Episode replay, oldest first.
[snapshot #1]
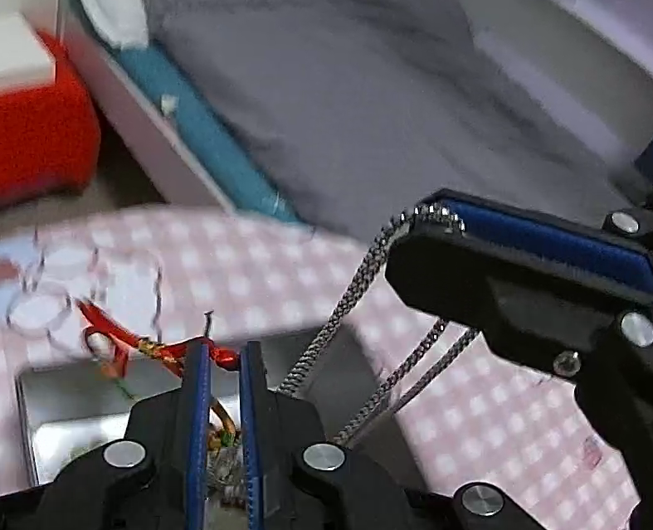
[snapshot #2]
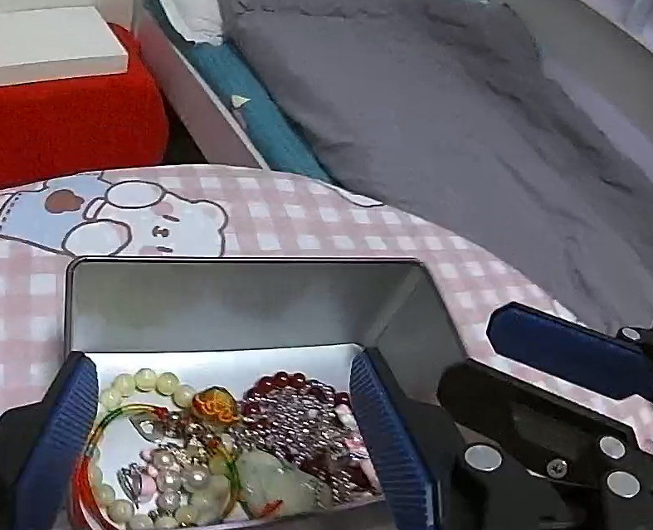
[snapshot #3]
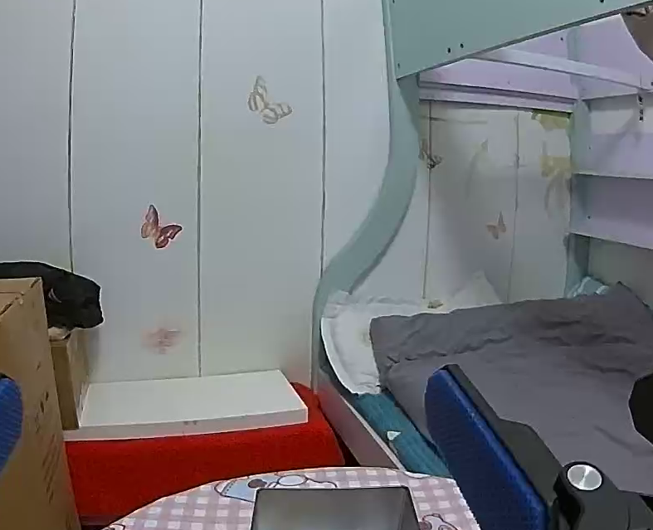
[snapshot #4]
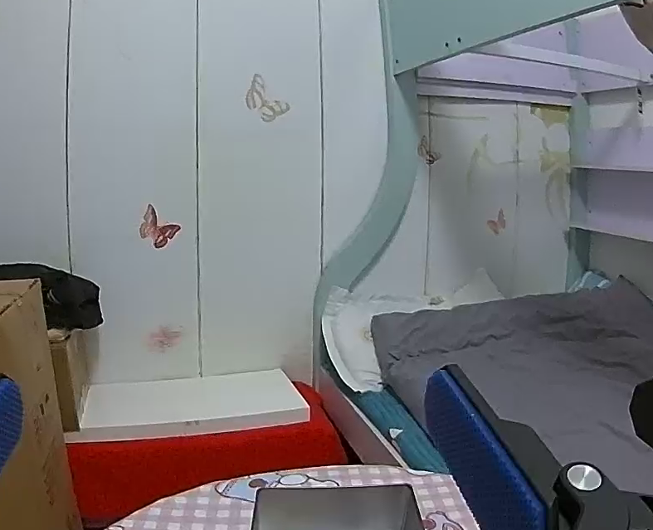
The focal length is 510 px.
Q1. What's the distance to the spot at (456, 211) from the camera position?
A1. Roughly 1796 mm.

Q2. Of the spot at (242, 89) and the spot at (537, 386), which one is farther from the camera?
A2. The spot at (242, 89).

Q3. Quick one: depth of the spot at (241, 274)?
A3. Roughly 1586 mm.

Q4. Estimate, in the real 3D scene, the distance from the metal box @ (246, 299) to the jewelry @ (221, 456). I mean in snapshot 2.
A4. Roughly 64 mm.

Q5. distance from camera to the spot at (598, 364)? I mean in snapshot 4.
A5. Roughly 1282 mm.

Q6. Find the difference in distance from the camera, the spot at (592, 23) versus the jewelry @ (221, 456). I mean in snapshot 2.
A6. Roughly 1167 mm.

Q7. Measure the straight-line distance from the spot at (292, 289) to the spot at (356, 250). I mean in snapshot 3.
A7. Roughly 243 mm.

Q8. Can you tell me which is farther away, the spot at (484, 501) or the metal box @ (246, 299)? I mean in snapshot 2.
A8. The metal box @ (246, 299).

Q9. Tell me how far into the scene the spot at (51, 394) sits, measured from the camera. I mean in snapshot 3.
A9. Roughly 1003 mm.

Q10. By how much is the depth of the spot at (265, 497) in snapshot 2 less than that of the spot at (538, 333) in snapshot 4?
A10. 1306 mm.

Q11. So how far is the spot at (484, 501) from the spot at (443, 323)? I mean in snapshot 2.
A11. Roughly 133 mm.

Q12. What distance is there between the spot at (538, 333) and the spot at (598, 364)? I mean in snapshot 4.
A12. Roughly 246 mm.

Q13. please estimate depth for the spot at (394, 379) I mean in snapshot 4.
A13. Roughly 1349 mm.

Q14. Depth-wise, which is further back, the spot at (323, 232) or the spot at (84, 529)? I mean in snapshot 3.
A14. The spot at (323, 232).

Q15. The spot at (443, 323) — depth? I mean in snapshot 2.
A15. Roughly 203 mm.

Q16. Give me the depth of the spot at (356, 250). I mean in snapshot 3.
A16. Roughly 1683 mm.

